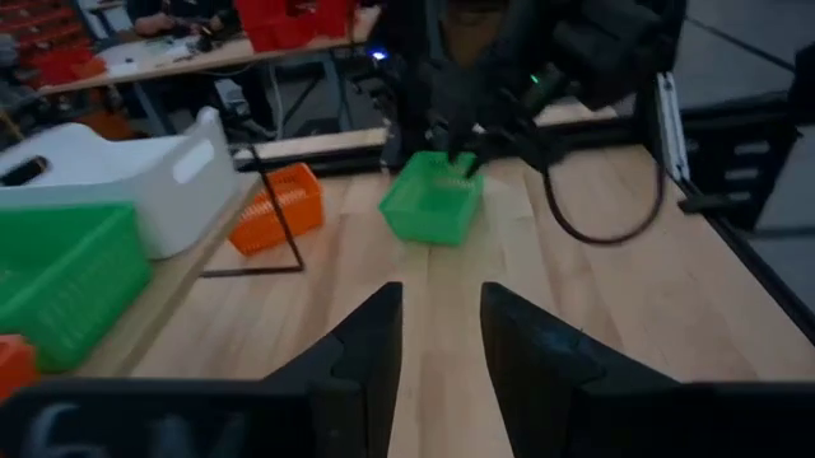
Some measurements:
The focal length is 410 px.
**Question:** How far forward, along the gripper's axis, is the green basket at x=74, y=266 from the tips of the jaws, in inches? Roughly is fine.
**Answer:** Roughly 5 inches.

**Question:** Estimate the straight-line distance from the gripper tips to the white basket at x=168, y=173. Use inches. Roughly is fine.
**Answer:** Roughly 12 inches.

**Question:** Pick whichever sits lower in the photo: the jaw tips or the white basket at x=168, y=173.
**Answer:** The jaw tips.

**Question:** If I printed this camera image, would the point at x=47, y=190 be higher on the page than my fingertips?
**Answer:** Yes.

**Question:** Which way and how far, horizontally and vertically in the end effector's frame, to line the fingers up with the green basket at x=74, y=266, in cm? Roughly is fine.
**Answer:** 22 centimetres to the left, then 5 centimetres down.

